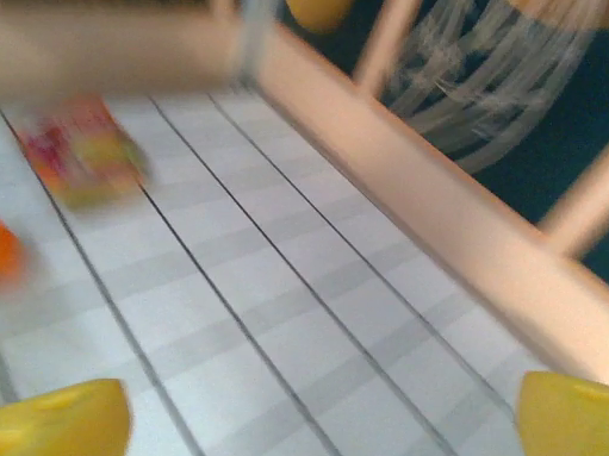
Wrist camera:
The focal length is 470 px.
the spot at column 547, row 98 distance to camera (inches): 20.9
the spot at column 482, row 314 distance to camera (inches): 23.6
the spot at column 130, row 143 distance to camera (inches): 22.0
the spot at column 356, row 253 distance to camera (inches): 24.1
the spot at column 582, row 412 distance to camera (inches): 2.8
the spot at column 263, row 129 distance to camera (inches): 29.7
